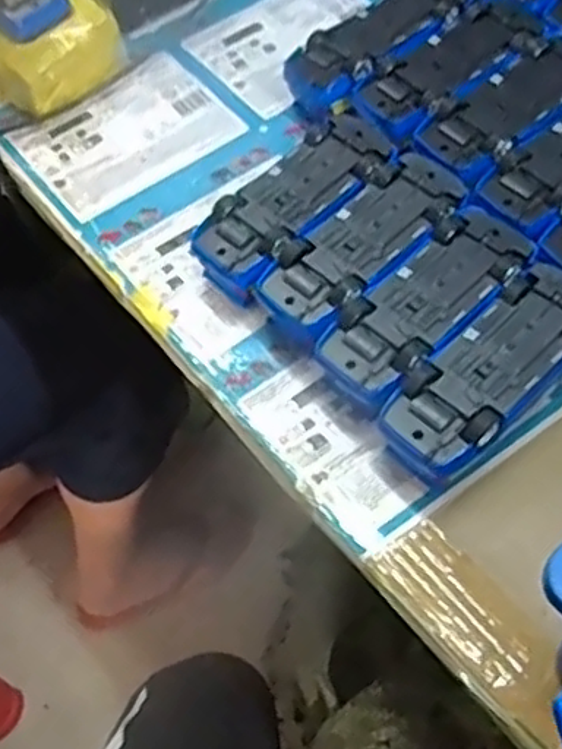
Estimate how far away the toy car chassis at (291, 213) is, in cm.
51.1
